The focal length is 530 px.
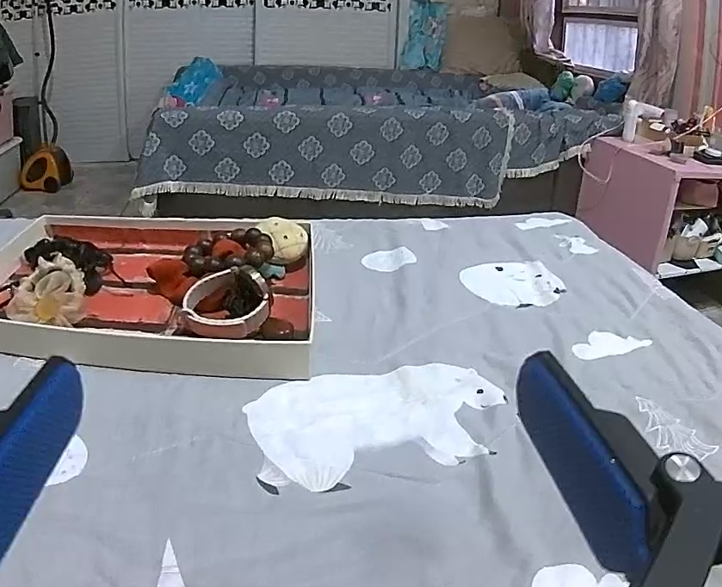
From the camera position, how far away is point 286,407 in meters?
0.370

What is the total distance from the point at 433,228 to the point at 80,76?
3.468m

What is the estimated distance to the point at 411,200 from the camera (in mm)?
1897

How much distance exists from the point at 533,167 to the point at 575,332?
1.656 metres

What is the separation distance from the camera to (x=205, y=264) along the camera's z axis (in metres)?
0.478

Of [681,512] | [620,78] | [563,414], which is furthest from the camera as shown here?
[620,78]

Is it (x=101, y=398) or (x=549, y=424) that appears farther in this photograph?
(x=101, y=398)

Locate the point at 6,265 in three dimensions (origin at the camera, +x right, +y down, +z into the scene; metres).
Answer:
(-0.376, -0.016, 0.477)

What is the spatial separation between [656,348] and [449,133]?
152.2cm

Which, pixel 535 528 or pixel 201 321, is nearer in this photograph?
pixel 535 528

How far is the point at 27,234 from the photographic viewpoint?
523 mm

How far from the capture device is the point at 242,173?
170.2 cm

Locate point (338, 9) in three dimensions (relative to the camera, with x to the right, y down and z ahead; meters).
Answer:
(-0.122, -1.966, 3.330)

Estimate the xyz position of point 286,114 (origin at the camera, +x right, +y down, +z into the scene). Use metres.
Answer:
(-0.241, -0.582, 1.654)

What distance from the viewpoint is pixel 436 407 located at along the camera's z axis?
1.223 ft

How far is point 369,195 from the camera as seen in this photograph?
6.066 ft

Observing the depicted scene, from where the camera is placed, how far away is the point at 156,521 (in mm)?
267

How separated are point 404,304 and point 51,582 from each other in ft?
1.243

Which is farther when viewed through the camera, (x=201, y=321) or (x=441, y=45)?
(x=441, y=45)

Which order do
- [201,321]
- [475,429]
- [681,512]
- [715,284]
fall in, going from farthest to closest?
[715,284] > [201,321] > [475,429] > [681,512]

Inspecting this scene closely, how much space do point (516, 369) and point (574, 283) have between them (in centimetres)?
18.2

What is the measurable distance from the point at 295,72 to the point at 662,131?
7.806 feet

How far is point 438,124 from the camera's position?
5.885ft
